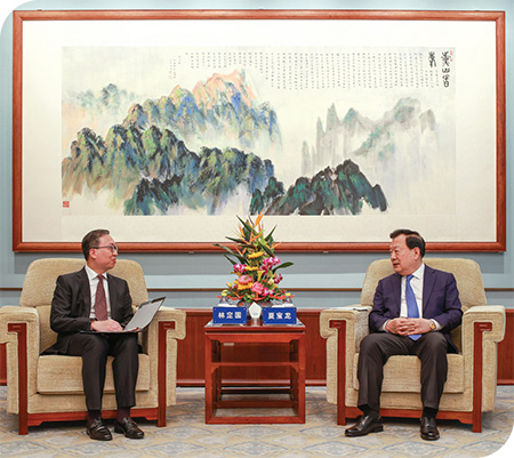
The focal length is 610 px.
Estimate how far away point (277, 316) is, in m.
3.453
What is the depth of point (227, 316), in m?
3.461
